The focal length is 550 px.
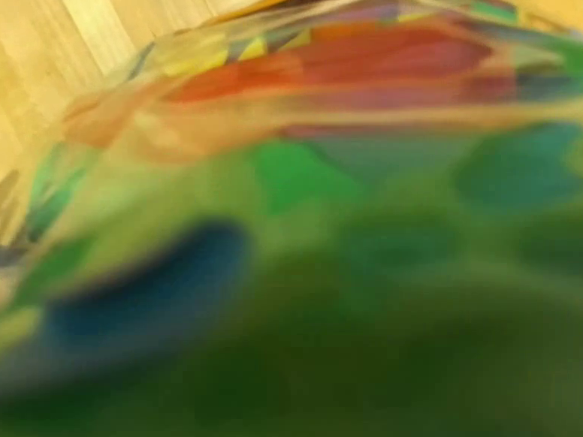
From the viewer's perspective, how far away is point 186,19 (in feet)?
0.99

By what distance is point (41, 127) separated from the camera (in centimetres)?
34.1

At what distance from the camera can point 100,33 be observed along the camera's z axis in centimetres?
31.3

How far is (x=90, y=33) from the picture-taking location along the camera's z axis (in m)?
0.31

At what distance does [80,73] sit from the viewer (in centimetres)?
32.4

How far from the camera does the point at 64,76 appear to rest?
327mm

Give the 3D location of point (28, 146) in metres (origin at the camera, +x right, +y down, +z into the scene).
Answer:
(-0.171, -0.047, 0.346)

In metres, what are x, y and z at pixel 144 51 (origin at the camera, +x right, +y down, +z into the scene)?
(-0.083, -0.095, 0.307)

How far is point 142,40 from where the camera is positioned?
310 mm

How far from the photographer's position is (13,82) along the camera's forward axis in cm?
33.5

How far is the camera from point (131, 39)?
0.31 m

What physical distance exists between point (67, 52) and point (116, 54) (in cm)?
3.3

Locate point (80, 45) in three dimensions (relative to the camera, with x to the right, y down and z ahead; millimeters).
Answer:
(-125, -103, 318)
